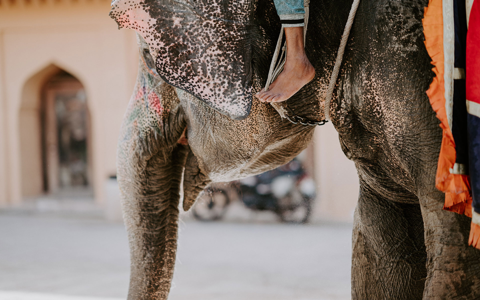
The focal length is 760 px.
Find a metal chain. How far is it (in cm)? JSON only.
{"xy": [302, 119], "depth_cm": 253.8}
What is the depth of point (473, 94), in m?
2.097
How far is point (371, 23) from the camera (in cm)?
229.5
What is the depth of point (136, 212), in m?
3.221
